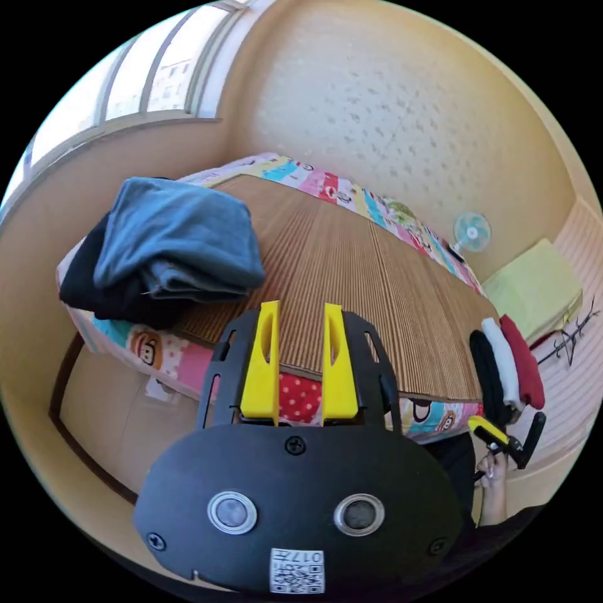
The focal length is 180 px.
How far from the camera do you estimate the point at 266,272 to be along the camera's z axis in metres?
0.428

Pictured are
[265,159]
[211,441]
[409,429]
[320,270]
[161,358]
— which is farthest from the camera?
[265,159]

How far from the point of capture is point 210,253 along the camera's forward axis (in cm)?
23.8

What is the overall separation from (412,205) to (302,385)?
1.944 metres

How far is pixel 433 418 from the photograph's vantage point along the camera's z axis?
331 mm

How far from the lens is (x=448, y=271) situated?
3.218ft

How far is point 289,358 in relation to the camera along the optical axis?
315mm

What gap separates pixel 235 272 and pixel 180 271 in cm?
9.6

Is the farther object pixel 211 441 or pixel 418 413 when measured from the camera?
pixel 418 413

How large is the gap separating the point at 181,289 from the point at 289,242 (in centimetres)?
39.1

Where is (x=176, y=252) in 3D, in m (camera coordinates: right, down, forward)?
(-0.172, -0.074, 0.195)

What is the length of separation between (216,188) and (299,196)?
408mm

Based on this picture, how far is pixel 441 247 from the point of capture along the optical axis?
51.17 inches

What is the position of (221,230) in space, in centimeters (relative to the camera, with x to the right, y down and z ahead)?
(-15.4, -14.3, 29.2)

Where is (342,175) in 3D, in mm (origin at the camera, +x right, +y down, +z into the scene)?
(373, -1262, 1396)

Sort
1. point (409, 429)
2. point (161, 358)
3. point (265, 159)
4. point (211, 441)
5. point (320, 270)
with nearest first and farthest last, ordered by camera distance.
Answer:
point (211, 441), point (161, 358), point (409, 429), point (320, 270), point (265, 159)

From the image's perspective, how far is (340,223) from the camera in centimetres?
74.3

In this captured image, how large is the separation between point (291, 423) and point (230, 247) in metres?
0.337

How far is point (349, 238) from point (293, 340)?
1.727ft

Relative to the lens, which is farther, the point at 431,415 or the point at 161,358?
the point at 431,415

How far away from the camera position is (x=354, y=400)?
0.066 metres

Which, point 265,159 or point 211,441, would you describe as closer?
point 211,441

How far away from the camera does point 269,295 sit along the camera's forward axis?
1.271 ft
